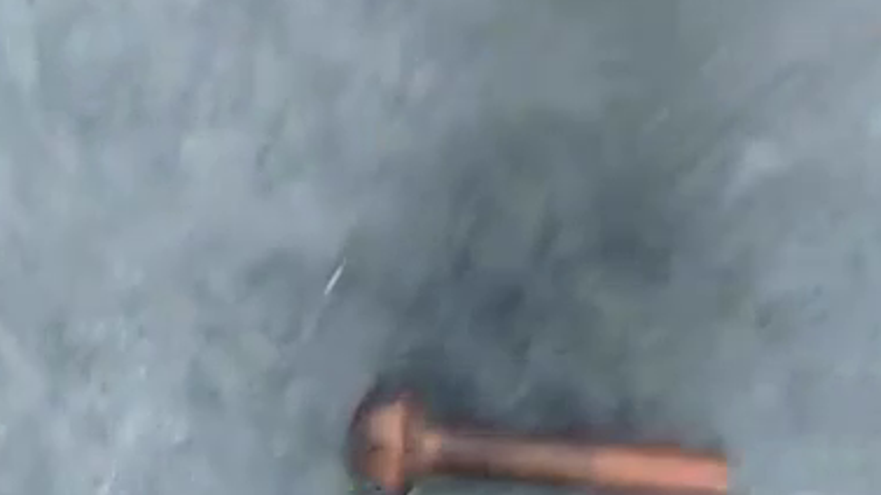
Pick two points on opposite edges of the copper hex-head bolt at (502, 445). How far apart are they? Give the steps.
Actual size: about 6.4 cm
Edge pixels: (349, 444), (676, 447)
Apparent size = sqrt((676 - 349)^2 + (447 - 444)^2) = 327 px
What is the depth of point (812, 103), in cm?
21.7
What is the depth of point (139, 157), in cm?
18.7
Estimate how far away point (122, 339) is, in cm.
18.7
